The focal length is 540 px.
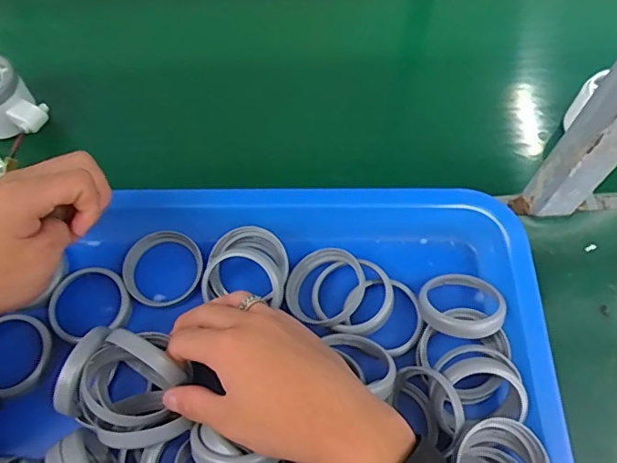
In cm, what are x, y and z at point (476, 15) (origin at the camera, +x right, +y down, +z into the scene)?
(24.5, -31.5, 78.9)

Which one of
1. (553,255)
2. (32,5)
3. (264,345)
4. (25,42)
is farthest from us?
(25,42)

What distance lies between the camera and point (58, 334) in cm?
38.8

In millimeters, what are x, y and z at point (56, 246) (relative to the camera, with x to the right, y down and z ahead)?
(-147, 9, 309)

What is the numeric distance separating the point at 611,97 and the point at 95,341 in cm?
34.8

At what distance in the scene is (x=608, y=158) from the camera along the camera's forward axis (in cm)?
36.2

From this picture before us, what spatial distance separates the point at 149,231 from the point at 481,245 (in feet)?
0.832

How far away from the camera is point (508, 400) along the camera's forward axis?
14.16 inches

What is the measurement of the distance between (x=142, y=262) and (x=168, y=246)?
0.077 ft

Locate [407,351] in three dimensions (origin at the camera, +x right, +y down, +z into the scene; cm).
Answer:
(7.0, 8.4, 37.9)

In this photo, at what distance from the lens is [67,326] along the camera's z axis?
390 mm

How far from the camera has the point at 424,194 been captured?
40.6 centimetres

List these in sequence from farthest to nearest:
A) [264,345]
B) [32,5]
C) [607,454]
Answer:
[32,5] > [607,454] > [264,345]

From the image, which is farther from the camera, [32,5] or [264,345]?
[32,5]

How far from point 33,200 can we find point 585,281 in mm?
388

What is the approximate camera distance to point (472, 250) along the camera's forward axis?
415mm

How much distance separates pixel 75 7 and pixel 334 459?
74.2cm

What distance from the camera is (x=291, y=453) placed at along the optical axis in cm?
26.4

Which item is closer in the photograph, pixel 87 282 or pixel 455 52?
pixel 87 282

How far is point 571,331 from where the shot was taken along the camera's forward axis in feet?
1.284

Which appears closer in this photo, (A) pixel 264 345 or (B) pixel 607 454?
(A) pixel 264 345

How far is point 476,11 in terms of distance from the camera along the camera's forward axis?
78.3 cm

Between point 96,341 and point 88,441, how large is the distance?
0.223ft
